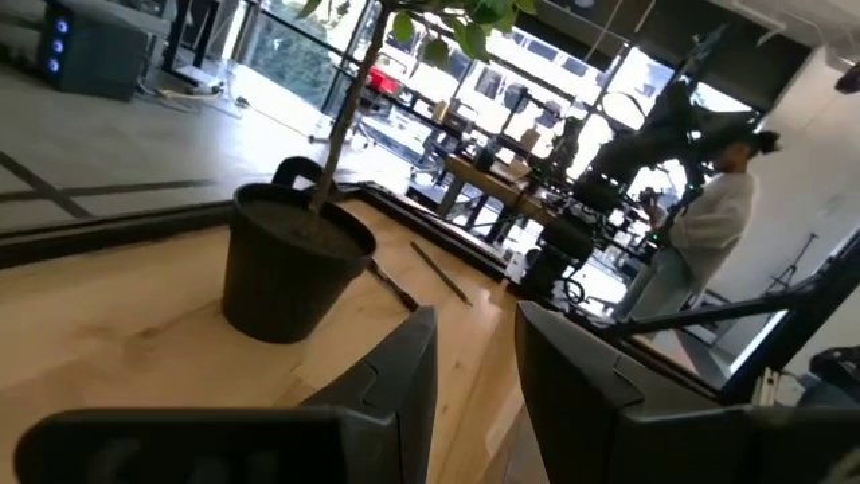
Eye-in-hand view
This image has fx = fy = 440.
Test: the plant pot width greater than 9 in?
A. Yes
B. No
B
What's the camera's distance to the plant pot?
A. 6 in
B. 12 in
B
